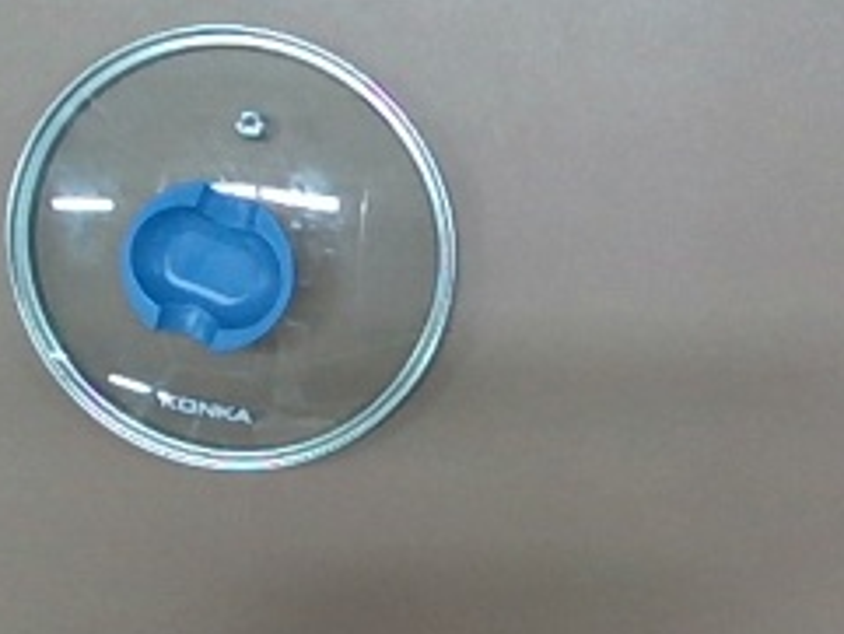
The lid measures 17.2 centimeters across.
